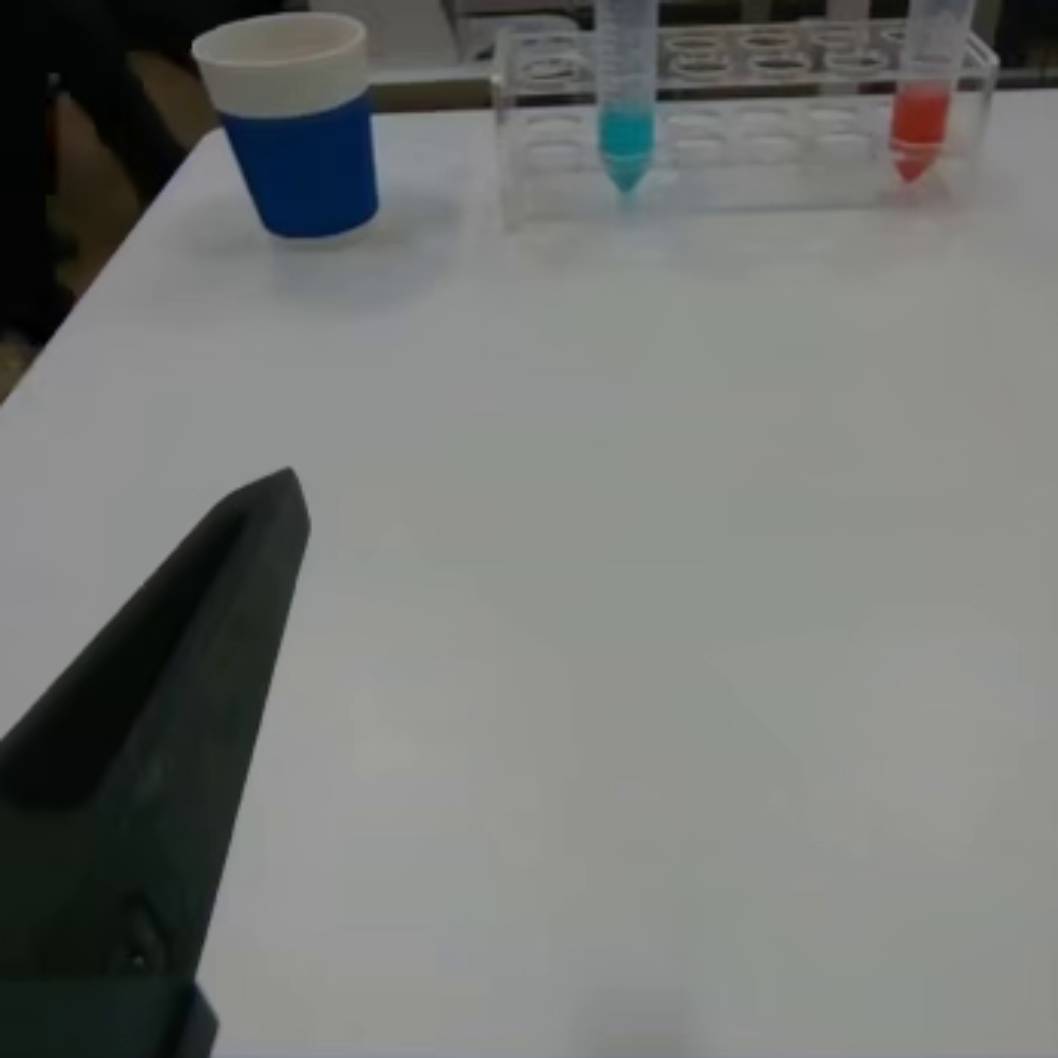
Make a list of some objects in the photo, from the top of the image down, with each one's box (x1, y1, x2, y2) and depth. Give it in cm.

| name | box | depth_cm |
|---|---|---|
| plastic centrifuge tube | [890, 0, 976, 183] | 46.7 |
| plastic centrifuge tube | [595, 0, 659, 195] | 45.1 |
| blue and white cup | [192, 12, 378, 241] | 43.2 |
| clear test tube rack | [491, 21, 1000, 229] | 56.5 |

